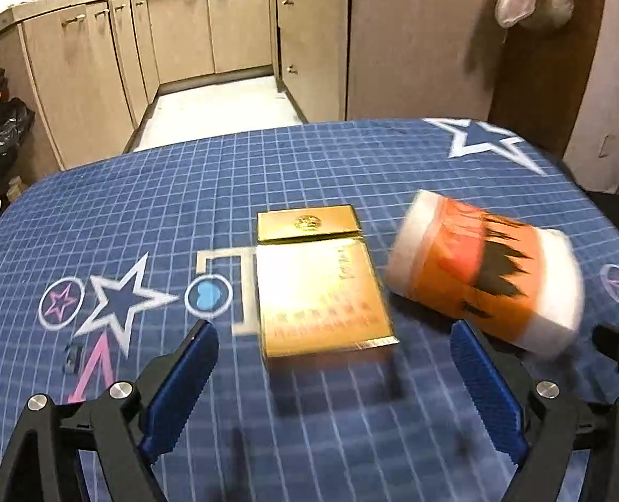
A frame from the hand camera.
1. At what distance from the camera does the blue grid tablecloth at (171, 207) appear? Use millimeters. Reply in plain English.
The blue grid tablecloth at (171, 207) sits 225 mm from the camera.
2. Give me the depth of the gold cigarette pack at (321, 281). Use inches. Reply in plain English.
Looking through the camera, the gold cigarette pack at (321, 281) is about 5.8 in away.
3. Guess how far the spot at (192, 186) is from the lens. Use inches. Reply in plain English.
The distance between the lens and the spot at (192, 186) is 9.5 in.
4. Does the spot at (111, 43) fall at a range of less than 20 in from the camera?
no
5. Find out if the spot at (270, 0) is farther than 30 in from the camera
yes
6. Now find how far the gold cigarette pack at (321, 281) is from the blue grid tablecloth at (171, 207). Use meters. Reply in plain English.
Straight-line distance, the blue grid tablecloth at (171, 207) to the gold cigarette pack at (321, 281): 0.139 m.
